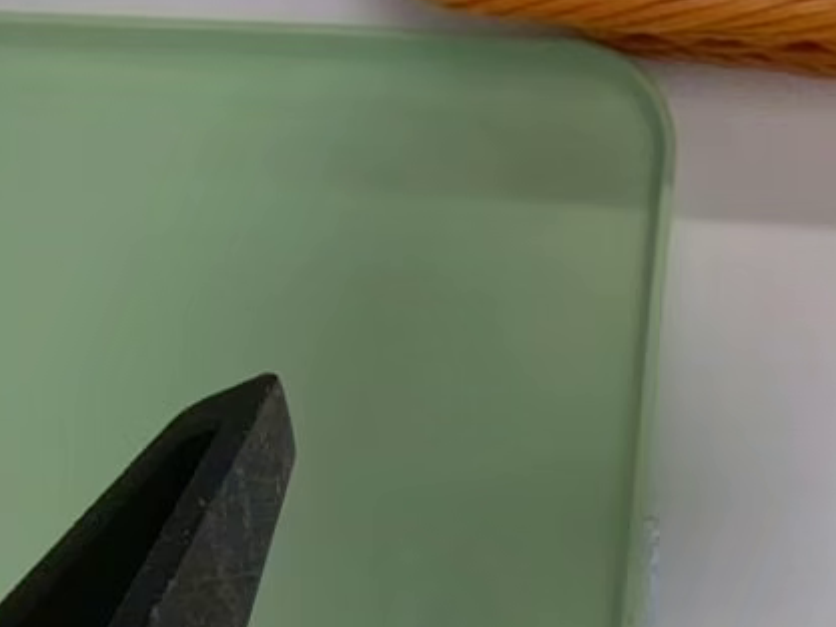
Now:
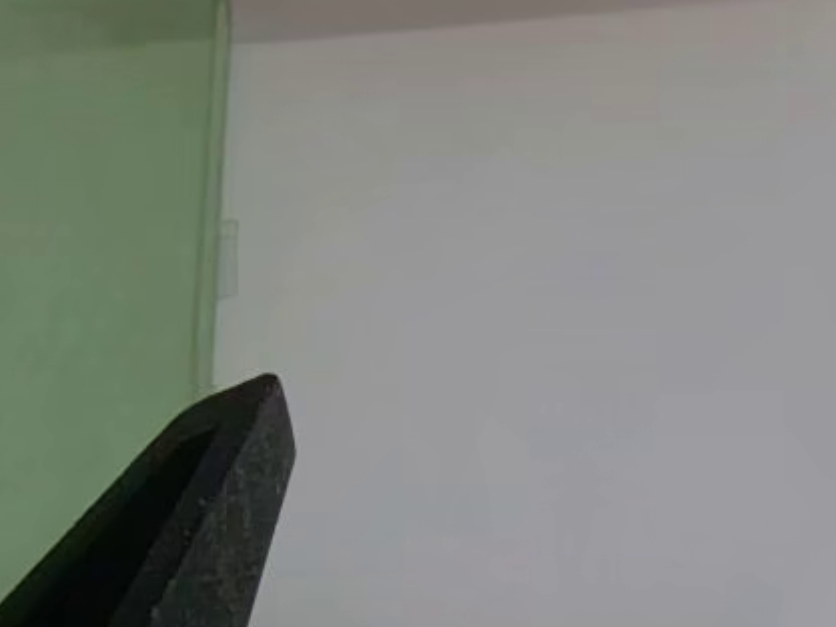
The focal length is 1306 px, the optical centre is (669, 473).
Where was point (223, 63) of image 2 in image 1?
[658, 264]
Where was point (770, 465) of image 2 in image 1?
out of view
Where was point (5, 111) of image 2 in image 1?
[385, 286]
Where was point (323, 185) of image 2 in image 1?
[768, 478]
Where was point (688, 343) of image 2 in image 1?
out of view
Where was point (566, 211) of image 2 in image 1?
out of view
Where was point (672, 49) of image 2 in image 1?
out of view
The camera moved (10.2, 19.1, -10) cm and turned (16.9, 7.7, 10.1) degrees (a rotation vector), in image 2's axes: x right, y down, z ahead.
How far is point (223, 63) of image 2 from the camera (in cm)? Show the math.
In image 1: (658, 264)
Lens distortion: small
Corrected for the turn = (658, 264) rotated by (-16.9, -7.7, -10.1) degrees = (478, 671)
Parallax in y = 671 − 63 = 608 px
Pixels from centre = 671 − 473 = 198 px
Depth = (focal length × move down − pixels from centre × move ahead) ÷ parallax = (1306 × 19.1 − 198 × (-10)) ÷ 608 = (24944.6 − (-1980)) ÷ 608 = 26924.6 ÷ 608 = 44.3 cm
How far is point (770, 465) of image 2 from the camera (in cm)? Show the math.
In image 1: out of view, so can't triangulate
Estimated depth ≈ 36.8 cm
